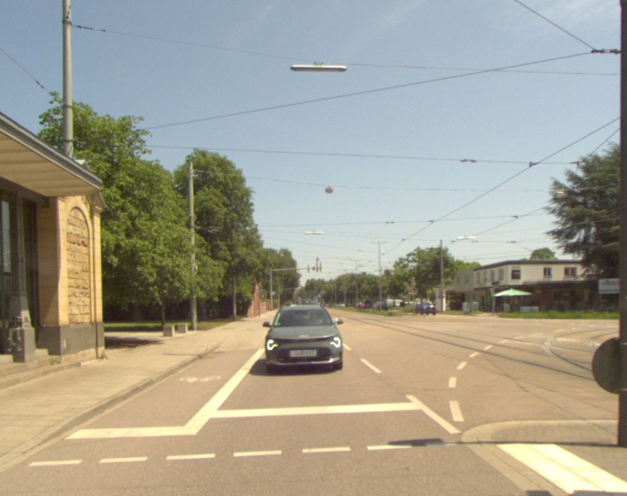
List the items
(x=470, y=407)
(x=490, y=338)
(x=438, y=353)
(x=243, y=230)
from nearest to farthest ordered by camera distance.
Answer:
(x=470, y=407) < (x=438, y=353) < (x=490, y=338) < (x=243, y=230)

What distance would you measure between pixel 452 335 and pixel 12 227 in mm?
17250

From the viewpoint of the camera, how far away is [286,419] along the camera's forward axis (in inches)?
300

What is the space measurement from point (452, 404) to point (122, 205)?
563 inches

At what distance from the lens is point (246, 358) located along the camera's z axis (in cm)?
1668

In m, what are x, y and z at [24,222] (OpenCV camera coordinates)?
(-6.81, -0.54, 12.33)

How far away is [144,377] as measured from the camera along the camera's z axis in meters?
11.9

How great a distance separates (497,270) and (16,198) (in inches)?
2840

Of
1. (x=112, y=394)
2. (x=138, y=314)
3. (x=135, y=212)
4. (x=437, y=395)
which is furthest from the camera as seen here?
(x=138, y=314)

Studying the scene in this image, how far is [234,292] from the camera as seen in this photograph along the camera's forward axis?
162 feet

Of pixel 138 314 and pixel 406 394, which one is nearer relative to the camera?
pixel 406 394

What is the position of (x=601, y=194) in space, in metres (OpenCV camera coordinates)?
(30.51, -5.30, 57.63)

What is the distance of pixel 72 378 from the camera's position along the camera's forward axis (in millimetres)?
11390

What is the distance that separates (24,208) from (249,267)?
32.4 meters

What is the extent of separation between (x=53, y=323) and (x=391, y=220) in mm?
17610

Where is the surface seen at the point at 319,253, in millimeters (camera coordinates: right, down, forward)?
(564, 865, 60409)

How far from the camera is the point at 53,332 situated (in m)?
12.3

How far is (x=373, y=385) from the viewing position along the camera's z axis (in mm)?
9519

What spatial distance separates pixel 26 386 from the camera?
32.6 feet

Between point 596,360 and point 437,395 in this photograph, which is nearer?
point 596,360

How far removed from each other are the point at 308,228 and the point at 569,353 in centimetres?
3723

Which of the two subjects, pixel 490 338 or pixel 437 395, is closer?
pixel 437 395

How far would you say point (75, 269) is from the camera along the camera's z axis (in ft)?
45.0
